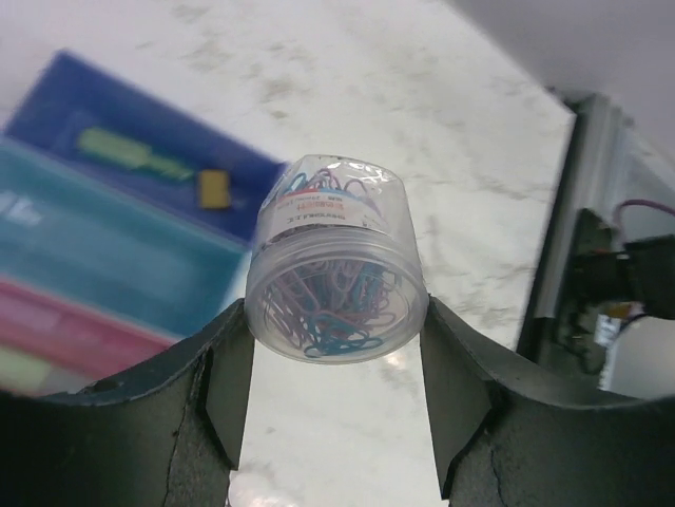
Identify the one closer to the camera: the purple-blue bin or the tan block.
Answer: purple-blue bin
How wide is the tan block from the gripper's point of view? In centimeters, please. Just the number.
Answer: 2.4
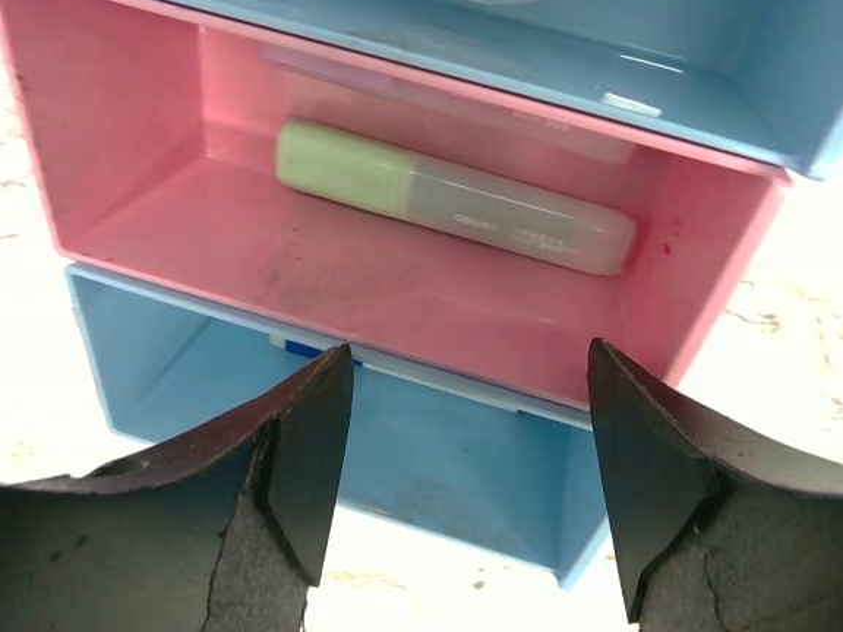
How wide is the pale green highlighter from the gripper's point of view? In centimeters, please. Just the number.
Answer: 2.2
